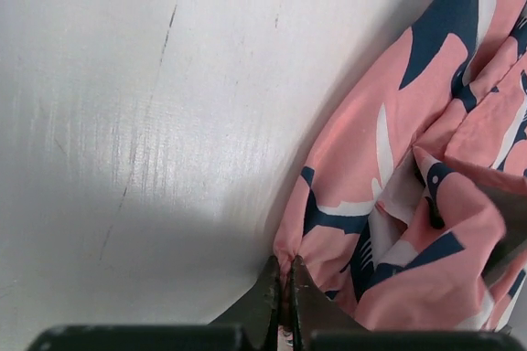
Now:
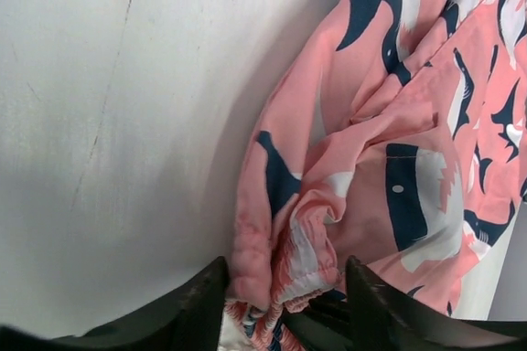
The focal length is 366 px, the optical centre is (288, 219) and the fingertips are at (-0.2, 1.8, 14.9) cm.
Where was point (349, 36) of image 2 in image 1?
[409, 75]
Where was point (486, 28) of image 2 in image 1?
out of view
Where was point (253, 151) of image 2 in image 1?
[298, 185]
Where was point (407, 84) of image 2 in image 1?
[472, 111]
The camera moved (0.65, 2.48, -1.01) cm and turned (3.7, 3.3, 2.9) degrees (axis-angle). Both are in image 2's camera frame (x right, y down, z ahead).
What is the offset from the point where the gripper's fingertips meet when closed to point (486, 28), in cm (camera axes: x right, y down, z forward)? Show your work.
Same point in image 1: out of view, so can't triangulate
Depth by eye ~ 21.1 cm
Right of the camera ~ 11.6 cm
Down from the camera ~ -11.1 cm
From the fingertips = (right, down, depth) - fingertips = (11.6, -11.1, 21.1) - (-0.2, 1.8, 14.9) = (11.8, -12.9, 6.2) cm
Between the fingers? no
